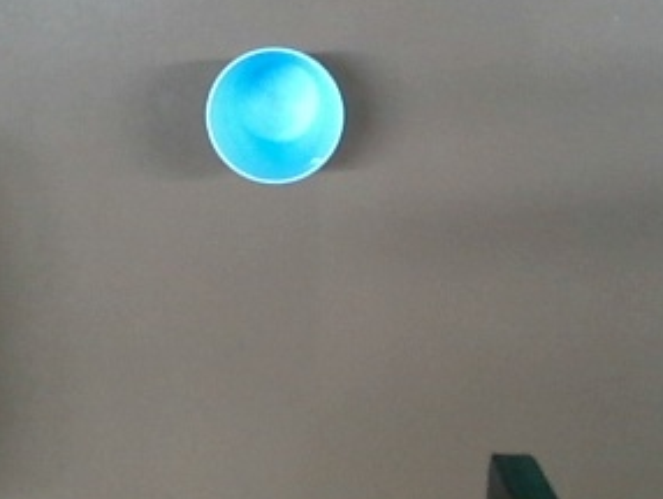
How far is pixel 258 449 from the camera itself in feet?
2.112

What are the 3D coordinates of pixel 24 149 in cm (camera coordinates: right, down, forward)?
(-20.3, -6.6, 58.1)

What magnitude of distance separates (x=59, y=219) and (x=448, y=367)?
28.3 cm

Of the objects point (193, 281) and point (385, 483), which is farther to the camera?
point (385, 483)

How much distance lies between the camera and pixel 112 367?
624 mm

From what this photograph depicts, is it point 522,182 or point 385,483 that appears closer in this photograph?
point 522,182

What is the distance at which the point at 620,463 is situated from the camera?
656 millimetres

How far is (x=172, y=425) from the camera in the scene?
63.7cm

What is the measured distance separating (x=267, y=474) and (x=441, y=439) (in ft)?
0.408

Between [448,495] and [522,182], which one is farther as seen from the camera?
[448,495]

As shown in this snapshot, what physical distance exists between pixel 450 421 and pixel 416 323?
2.97 inches

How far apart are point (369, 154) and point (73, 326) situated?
23.4 centimetres

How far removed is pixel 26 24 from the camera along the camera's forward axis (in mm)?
559

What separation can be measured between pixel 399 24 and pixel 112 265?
24.9 cm

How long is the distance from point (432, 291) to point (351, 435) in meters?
0.117

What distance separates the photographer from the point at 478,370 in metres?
0.633

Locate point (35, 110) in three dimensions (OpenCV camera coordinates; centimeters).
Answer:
(-19.4, -9.1, 57.4)

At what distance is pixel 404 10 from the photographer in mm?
566

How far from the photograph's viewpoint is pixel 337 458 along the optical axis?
2.124ft

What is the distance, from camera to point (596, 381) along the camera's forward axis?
639 mm

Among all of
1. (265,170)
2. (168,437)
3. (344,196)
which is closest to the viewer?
(265,170)

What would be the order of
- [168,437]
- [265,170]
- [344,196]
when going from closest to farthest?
[265,170] → [344,196] → [168,437]

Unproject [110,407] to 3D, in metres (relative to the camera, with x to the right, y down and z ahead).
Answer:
(-0.155, 0.109, 0.631)
